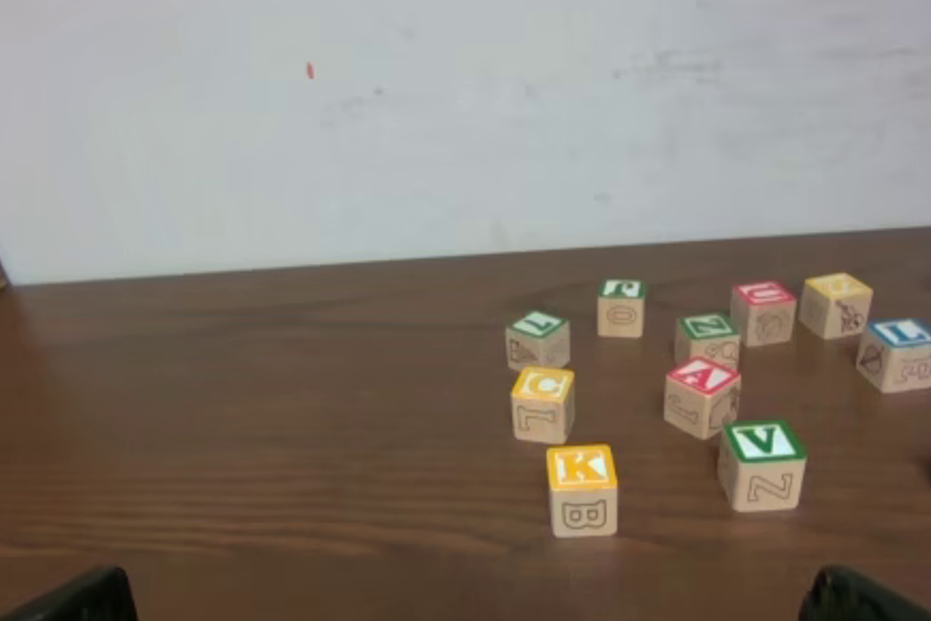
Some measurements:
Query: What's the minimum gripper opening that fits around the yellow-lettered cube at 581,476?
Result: 1.2 inches.
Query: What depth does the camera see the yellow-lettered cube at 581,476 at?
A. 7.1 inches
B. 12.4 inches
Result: B
